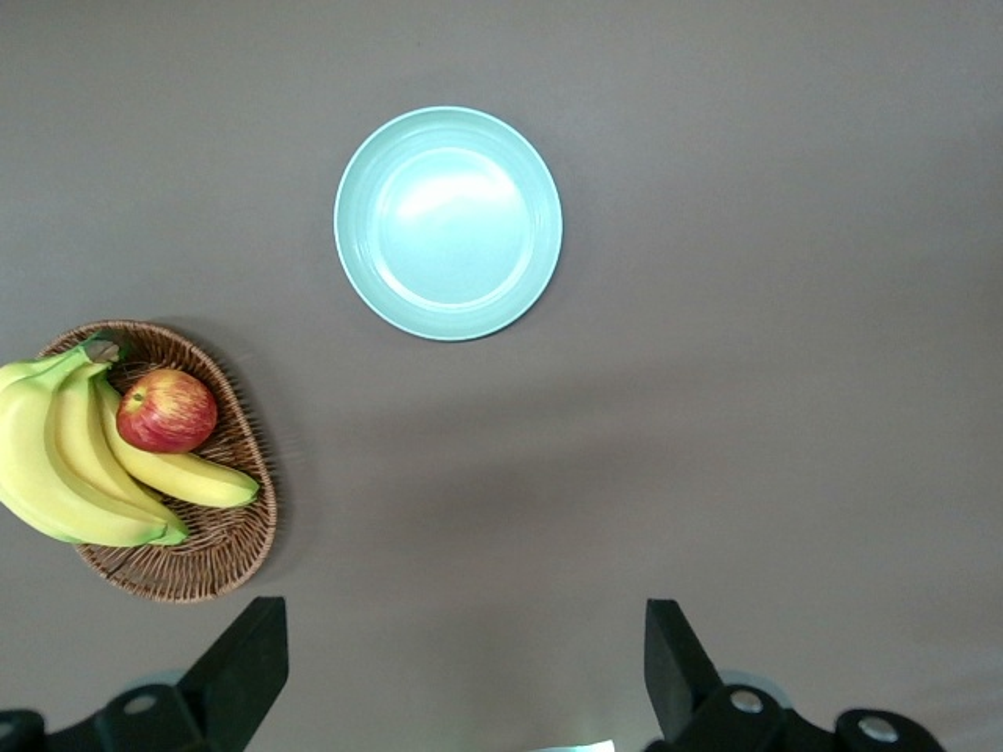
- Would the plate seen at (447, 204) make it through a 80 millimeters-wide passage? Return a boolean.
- false
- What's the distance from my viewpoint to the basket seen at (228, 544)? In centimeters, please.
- Depth: 59.8 centimeters.
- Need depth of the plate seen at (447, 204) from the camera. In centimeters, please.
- 54.0 centimeters, roughly.
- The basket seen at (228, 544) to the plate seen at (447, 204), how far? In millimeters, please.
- Close to 393 millimeters.
